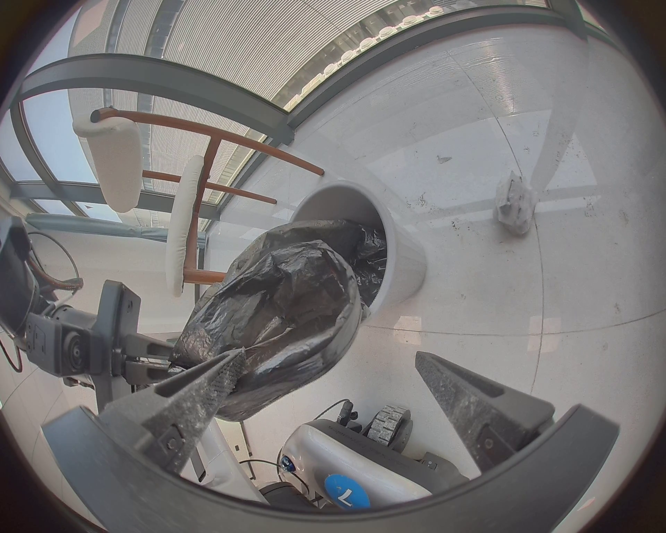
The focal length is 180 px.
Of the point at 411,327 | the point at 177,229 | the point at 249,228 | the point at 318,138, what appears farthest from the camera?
the point at 249,228

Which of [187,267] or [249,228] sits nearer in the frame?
[187,267]

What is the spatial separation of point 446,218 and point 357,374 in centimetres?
47.1

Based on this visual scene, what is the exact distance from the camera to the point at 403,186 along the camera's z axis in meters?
0.41

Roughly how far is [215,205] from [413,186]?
1979 mm

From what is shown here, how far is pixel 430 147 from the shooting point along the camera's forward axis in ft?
1.16

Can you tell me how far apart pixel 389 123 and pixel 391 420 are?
76.5 centimetres

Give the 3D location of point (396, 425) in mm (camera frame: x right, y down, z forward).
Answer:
(146, 349, 305)

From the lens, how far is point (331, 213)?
0.31 meters

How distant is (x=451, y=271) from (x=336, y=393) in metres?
0.50

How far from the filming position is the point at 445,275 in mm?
352

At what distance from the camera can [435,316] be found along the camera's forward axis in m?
0.36

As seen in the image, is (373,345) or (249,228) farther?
(249,228)

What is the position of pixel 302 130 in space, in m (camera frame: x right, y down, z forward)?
(-0.135, -0.636, 0.714)

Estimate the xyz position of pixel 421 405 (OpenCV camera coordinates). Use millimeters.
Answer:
(219, 335, 341)

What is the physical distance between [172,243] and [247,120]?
65.9 cm

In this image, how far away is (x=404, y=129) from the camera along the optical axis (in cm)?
39.1

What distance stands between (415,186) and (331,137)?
0.38 m

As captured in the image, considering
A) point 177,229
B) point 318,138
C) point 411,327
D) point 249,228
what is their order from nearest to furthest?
point 177,229, point 411,327, point 318,138, point 249,228

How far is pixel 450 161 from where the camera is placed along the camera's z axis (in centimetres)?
32.8

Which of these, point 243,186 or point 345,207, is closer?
point 345,207

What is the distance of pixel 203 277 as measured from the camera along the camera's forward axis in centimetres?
35.6

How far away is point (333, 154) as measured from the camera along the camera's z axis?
0.56 m
